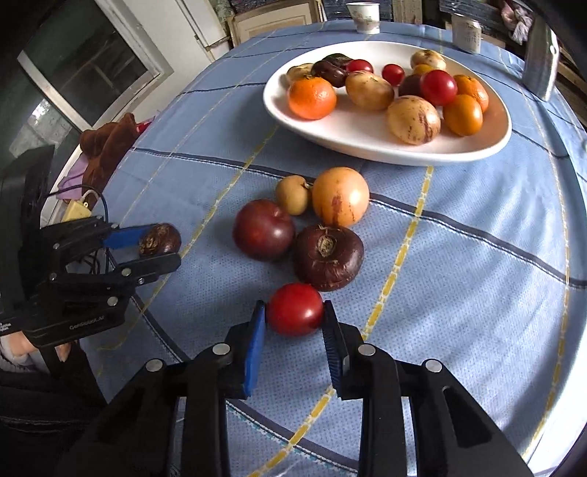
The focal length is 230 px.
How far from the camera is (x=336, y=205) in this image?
0.131m

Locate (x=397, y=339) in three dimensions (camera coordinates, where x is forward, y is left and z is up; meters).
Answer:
(0.112, -0.058, -0.051)

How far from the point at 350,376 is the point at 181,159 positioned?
0.964 feet

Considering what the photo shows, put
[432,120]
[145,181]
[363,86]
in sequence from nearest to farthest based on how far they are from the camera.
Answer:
[432,120] < [363,86] < [145,181]

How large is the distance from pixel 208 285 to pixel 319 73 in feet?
0.693

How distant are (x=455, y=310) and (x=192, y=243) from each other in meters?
0.207

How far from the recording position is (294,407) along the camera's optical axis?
10.7 centimetres

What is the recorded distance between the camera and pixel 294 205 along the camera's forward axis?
0.147 metres

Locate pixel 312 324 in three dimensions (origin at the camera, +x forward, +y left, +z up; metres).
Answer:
(0.111, -0.009, -0.038)

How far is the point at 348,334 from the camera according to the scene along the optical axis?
0.298 ft

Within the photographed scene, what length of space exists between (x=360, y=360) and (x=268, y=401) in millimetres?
73

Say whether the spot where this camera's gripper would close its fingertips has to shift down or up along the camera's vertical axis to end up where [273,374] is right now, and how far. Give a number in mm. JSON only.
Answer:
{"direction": "down", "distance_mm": 38}

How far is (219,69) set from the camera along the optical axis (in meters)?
0.367

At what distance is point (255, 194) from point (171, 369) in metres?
0.150

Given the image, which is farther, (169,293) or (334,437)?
(169,293)

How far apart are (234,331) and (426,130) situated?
178 millimetres

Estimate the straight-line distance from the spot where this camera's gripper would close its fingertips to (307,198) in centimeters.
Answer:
7.3

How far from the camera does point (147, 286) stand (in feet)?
0.585

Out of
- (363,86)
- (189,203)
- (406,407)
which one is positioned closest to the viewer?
(406,407)

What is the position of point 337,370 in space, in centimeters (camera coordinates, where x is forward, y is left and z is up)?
(7.5, -1.6, -4.5)

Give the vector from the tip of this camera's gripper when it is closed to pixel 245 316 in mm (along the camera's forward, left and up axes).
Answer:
(12, 34, -7)

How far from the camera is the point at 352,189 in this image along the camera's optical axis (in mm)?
130

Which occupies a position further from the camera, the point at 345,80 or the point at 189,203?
the point at 189,203

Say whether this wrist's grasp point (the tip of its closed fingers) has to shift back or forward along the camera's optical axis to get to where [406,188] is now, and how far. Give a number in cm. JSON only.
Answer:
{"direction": "forward", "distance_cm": 1.9}

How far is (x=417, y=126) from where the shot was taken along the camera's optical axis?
0.128m

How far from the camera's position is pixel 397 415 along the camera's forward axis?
0.149ft
